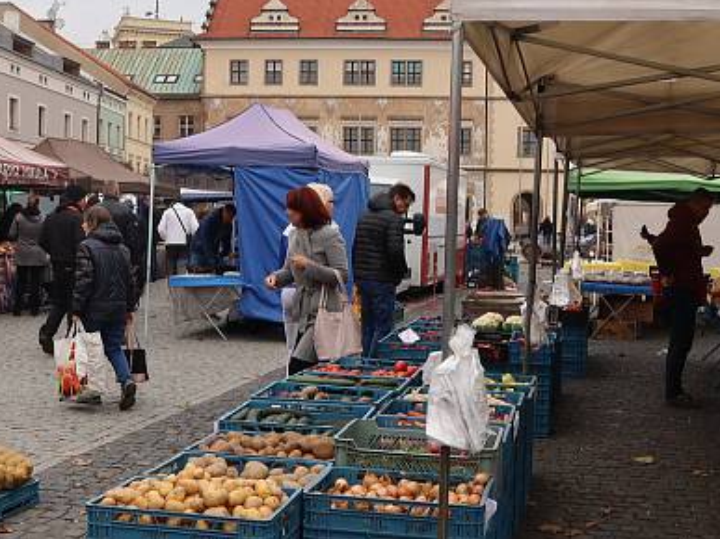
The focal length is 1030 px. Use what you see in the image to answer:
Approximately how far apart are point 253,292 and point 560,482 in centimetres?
789

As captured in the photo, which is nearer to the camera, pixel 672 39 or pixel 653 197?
pixel 672 39

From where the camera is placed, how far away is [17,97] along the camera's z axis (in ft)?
167

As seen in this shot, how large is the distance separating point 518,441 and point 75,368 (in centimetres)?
472

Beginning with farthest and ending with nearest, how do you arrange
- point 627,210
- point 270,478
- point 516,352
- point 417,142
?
1. point 417,142
2. point 627,210
3. point 516,352
4. point 270,478

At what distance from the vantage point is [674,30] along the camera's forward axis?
5614mm

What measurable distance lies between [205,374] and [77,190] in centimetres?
274

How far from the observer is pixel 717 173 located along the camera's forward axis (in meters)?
12.0

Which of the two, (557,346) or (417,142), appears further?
(417,142)

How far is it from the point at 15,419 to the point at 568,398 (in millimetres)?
5027

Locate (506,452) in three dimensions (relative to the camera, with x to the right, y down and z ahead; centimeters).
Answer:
(71, 88, 493)

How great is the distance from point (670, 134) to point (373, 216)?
109 inches

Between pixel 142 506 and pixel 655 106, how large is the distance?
4.70 m

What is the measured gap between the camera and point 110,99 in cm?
6337

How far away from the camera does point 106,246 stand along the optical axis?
8725mm

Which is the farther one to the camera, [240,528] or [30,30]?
[30,30]

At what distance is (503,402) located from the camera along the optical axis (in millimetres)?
5452

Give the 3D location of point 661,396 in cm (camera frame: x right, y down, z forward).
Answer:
(298, 126, 1008)

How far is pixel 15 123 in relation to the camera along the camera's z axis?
51.0m

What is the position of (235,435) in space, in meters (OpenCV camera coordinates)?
(-0.61, 0.82, 5.14)

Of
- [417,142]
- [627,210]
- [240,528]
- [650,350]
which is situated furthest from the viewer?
[417,142]

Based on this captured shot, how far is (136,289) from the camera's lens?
10339 millimetres

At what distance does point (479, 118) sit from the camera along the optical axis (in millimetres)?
60429
